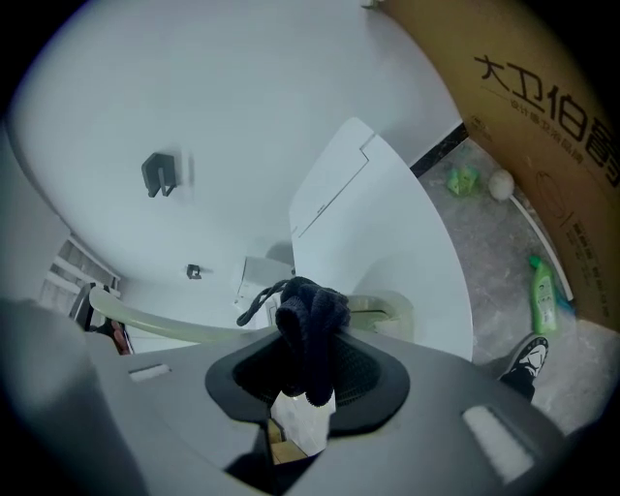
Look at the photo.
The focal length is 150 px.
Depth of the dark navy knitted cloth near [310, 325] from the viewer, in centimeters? 8.8 centimeters
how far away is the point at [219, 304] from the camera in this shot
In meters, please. 2.086 meters
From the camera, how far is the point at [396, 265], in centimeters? 18.5 centimeters
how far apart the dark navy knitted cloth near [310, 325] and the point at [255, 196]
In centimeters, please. 68.9 centimeters
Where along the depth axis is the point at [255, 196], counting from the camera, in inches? 25.4 inches
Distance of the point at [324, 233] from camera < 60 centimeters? yes
